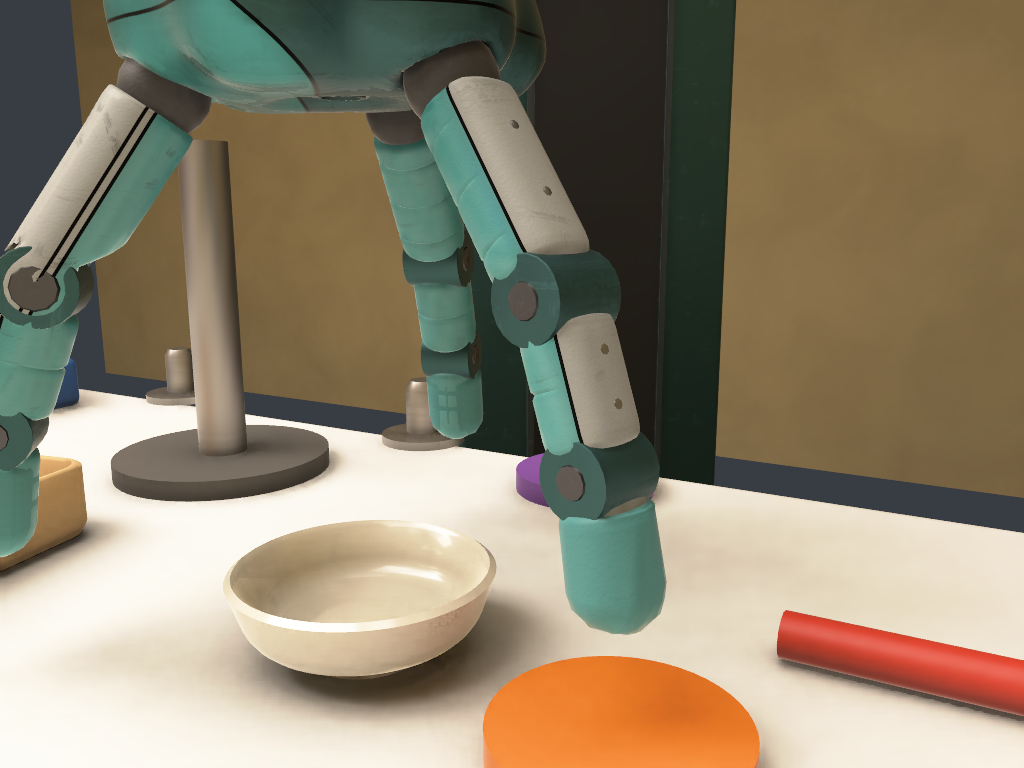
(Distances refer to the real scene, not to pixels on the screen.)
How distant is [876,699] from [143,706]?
0.169 meters

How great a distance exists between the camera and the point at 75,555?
0.956ft

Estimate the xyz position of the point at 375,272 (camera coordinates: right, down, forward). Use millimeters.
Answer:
(-570, -465, 3700)

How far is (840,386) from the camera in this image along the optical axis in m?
2.872

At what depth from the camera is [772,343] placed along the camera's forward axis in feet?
9.690

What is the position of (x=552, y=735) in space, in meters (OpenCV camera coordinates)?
(0.008, 0.071, 0.179)

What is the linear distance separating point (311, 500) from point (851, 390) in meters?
2.773

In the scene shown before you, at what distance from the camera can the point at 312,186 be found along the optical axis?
3782 millimetres

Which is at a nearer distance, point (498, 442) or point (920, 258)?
point (498, 442)

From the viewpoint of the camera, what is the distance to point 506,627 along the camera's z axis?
0.241m

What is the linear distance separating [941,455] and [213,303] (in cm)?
281.8

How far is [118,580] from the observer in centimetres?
27.2

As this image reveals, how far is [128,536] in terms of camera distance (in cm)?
30.8

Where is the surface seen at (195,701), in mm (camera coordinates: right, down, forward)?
(-73, 74, 206)

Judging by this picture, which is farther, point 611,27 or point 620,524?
point 611,27

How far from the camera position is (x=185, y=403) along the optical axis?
0.509 meters

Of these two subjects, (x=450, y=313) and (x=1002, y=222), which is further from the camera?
(x=1002, y=222)

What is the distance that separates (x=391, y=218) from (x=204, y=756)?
3.535 m

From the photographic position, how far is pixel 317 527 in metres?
0.252

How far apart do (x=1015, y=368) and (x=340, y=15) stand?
9.466 ft

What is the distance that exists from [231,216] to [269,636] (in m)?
0.218

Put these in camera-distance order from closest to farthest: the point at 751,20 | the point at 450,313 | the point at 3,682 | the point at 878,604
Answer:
the point at 3,682 < the point at 878,604 < the point at 450,313 < the point at 751,20

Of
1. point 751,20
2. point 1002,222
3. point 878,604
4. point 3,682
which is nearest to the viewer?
point 3,682
